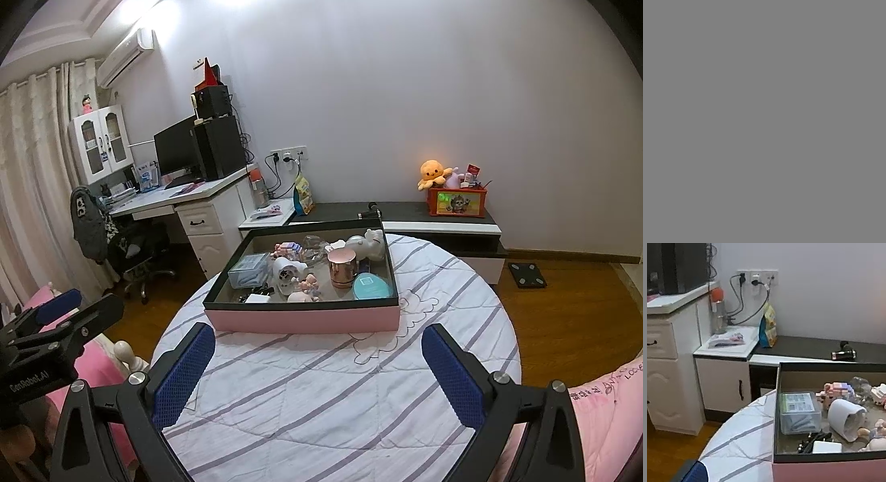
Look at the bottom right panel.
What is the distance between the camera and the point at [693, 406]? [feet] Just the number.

4.7

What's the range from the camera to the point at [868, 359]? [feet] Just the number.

4.3

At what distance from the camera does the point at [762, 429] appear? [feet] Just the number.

1.4

